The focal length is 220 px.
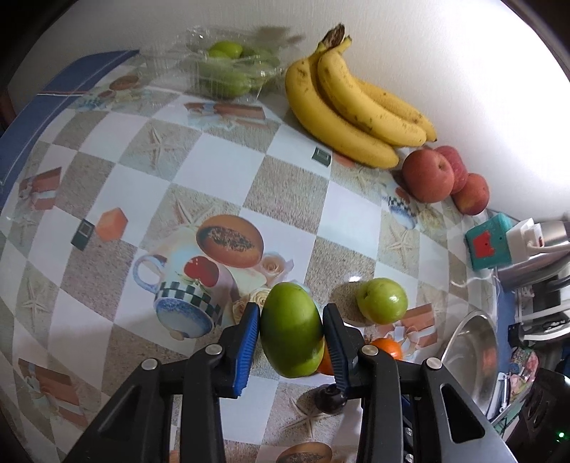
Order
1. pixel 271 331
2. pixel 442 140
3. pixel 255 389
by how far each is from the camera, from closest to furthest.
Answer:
1. pixel 271 331
2. pixel 255 389
3. pixel 442 140

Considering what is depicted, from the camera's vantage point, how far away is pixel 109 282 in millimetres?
123

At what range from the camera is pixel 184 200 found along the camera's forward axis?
160 millimetres

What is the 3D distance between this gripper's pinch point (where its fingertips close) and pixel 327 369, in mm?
55

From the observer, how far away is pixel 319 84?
192 mm

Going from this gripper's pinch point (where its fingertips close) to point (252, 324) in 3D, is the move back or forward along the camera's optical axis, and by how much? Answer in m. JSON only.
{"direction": "back", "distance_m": 0.028}

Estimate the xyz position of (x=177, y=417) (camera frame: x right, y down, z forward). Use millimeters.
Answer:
(-81, 121, 109)

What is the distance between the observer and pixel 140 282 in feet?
0.437

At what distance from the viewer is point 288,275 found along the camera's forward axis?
17.1cm

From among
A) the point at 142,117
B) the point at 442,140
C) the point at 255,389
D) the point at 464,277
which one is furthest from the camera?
the point at 442,140

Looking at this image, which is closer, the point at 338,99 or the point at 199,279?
the point at 199,279

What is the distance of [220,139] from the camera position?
0.602ft

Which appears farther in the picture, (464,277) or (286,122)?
(464,277)

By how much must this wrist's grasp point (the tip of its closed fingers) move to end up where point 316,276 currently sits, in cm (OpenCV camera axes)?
(2.3, -1.4, 4.7)

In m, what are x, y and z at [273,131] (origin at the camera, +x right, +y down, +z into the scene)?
(-0.017, -0.127, 0.208)

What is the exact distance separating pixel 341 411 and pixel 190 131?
294 mm

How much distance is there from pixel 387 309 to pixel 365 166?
0.563ft

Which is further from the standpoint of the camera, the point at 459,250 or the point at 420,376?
the point at 459,250

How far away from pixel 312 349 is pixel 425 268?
19.3cm

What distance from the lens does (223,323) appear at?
14.6 centimetres

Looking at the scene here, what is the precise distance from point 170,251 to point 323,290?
0.125 meters

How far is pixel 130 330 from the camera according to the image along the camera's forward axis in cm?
12.1

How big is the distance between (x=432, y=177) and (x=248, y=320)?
0.254 m

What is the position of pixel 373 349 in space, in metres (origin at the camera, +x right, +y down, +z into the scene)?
(0.033, 0.039, 0.076)

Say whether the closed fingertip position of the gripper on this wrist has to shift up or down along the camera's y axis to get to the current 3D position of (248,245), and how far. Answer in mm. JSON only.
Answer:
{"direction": "up", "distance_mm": 39}

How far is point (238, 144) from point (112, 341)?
0.203 metres

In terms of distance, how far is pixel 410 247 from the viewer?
0.731ft
